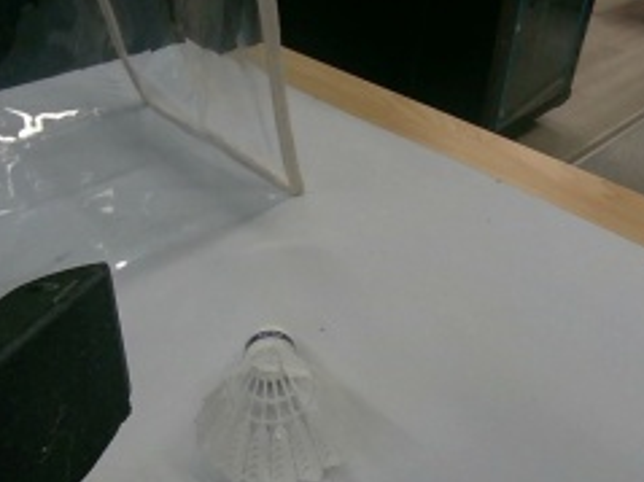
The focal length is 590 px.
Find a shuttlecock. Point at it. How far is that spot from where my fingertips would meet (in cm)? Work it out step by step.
Where the fingertips would meet: at (416, 338), depth ≈ 11.2 cm
Shuttlecock: at (268, 416), depth ≈ 27.6 cm
Forward = object depth - fingertip depth = 27.6 - 11.2 = 16.4 cm
Right of the fingertips ≈ -5.7 cm
Down from the fingertips ≈ 4.9 cm
Distance = sqrt(forward^2 + right^2 + down^2) = sqrt(16.4^2 + (-5.7)^2 + 4.9^2) = 18.0 cm
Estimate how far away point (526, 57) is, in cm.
164.2
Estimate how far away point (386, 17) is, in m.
1.41
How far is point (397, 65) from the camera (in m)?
1.44
